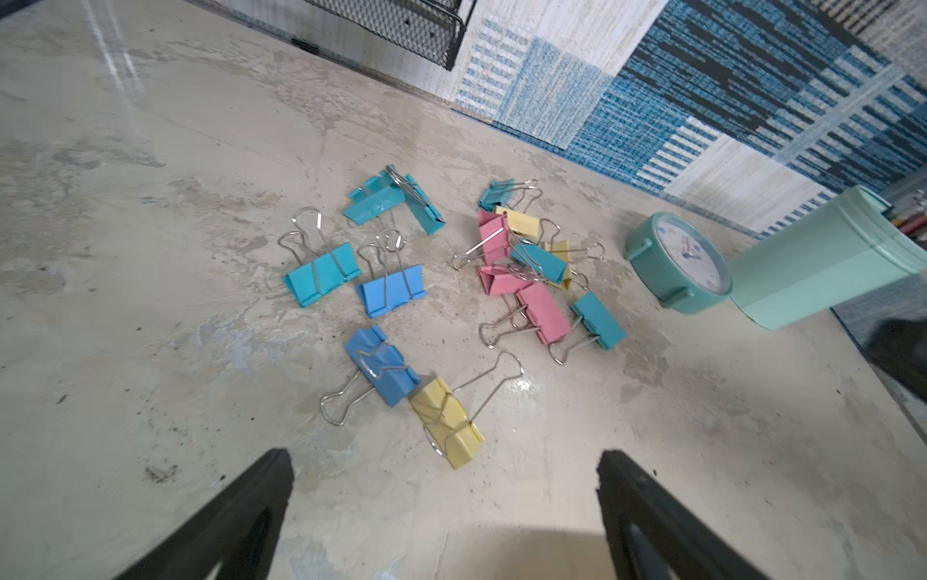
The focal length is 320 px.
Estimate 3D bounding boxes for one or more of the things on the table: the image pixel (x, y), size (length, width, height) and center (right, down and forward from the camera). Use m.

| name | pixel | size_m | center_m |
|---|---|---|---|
| blue binder clip | [317, 276] | [0.063, 0.050, 0.018] | [-0.114, -0.024, 0.232] |
| blue binder clip | [379, 296] | [0.070, 0.051, 0.018] | [-0.063, -0.018, 0.254] |
| blue binder clip | [380, 194] | [0.040, 0.027, 0.046] | [-0.073, -0.070, 0.265] |
| blue binder clip | [428, 215] | [0.050, 0.035, 0.045] | [-0.043, -0.069, 0.281] |

